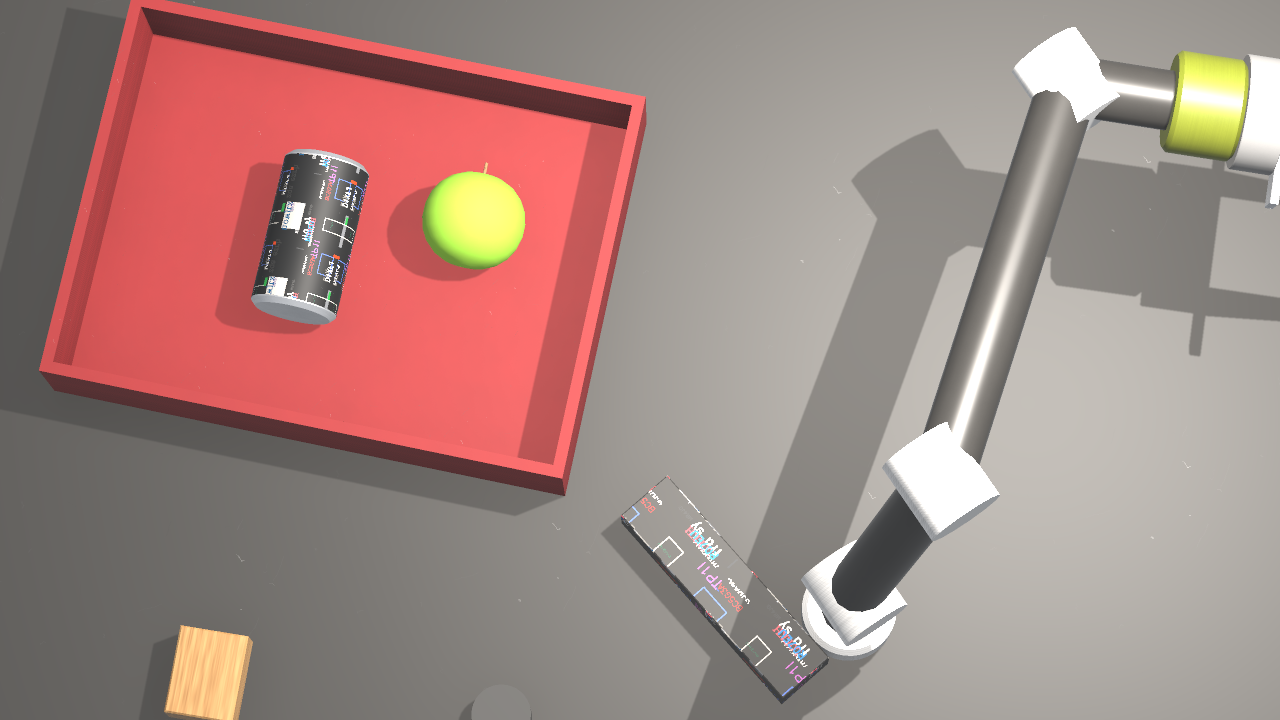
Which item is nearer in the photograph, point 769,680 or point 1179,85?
point 1179,85

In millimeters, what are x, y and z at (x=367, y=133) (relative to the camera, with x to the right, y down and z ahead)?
(-211, -176, 3025)

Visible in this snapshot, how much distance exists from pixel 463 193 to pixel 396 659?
13.97 inches

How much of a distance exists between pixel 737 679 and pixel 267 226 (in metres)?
0.50

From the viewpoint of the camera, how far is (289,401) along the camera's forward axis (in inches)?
117.39

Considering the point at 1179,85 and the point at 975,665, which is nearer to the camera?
the point at 1179,85

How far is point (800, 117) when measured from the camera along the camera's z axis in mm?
3028

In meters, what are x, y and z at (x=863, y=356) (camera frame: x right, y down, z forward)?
(0.171, -0.003, 2.988)

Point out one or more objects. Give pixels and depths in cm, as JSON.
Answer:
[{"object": "block", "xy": [208, 675], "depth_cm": 290.8}]

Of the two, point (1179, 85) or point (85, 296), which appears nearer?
point (1179, 85)

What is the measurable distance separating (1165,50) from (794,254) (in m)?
0.33

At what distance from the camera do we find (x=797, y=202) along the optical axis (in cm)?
301.3

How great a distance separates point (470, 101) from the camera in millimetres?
3030

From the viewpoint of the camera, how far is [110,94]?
2959 millimetres

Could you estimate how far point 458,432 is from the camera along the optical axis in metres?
2.98

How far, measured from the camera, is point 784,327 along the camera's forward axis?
9.819ft

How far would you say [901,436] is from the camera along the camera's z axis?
2.97 meters

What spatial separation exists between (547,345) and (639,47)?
0.25 meters
